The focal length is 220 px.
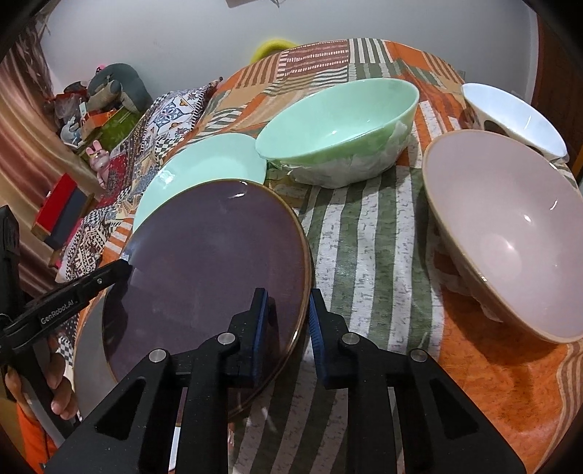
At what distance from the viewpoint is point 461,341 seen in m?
0.081

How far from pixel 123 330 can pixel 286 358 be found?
148 millimetres

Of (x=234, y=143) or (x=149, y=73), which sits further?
(x=149, y=73)

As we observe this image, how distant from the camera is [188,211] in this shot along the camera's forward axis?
18.6 cm

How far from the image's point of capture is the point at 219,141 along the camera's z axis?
267mm

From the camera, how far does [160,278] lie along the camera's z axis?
0.171 m

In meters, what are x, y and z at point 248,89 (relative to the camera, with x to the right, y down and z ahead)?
(-0.096, -0.398, 0.484)

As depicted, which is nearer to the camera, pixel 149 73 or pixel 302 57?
pixel 302 57

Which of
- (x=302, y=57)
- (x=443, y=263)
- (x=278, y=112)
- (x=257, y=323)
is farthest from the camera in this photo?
(x=302, y=57)

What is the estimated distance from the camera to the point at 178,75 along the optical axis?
105.4cm

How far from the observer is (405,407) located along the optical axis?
0.052m

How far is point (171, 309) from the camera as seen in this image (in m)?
0.154

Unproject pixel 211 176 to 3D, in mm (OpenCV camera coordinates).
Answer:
(-88, -79, 252)

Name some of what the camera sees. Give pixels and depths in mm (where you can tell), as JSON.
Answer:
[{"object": "white plate", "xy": [89, 346]}, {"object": "green bowl", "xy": [339, 124], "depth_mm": 204}, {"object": "pink bowl", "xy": [510, 226]}, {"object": "white bowl", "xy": [517, 117]}, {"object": "striped cloth", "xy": [364, 237], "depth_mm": 132}]

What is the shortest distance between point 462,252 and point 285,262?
0.093 m

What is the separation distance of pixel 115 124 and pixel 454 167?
62.97 inches

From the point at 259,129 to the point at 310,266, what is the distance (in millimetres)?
225

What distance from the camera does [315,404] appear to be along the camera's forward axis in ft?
0.341
